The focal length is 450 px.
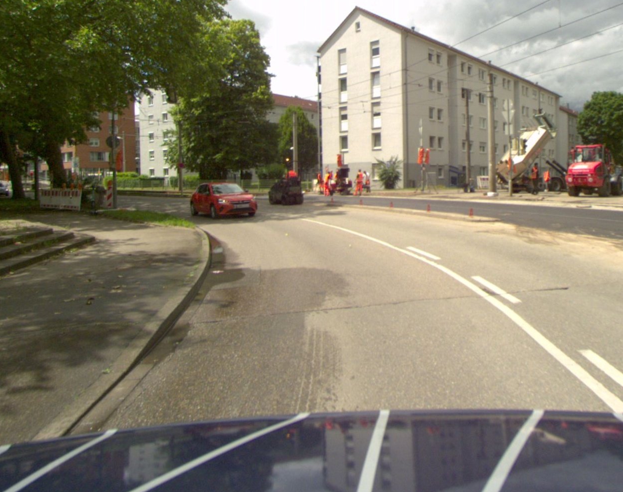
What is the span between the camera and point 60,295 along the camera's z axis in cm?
708

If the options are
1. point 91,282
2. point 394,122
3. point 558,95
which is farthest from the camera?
point 558,95

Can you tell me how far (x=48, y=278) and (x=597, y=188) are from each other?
22.2 meters

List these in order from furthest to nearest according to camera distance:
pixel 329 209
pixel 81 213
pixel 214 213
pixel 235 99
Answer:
pixel 235 99, pixel 81 213, pixel 329 209, pixel 214 213

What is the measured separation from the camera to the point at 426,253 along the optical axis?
912 cm

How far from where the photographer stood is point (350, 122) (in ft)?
137

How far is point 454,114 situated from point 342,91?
470 inches

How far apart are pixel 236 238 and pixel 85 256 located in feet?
13.9

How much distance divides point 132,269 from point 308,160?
70140mm

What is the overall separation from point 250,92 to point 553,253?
44.3 m

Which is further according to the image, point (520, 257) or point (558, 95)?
point (558, 95)

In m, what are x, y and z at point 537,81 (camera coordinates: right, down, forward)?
(34.88, -24.96, 62.59)

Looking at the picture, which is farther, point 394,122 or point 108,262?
point 394,122

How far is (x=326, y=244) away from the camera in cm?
1144

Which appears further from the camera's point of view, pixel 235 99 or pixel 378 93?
pixel 235 99

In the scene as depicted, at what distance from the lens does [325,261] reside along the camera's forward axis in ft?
30.7

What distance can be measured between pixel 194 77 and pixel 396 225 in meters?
20.9

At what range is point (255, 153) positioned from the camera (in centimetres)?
4934

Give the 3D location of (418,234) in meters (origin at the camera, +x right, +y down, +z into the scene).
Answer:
(2.92, -0.32, 11.80)

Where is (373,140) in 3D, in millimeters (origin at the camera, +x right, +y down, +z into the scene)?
(5878, -9498, 39888)

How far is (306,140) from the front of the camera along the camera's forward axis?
249 feet

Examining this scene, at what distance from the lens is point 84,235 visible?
47.0 ft

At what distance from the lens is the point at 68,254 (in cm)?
1042
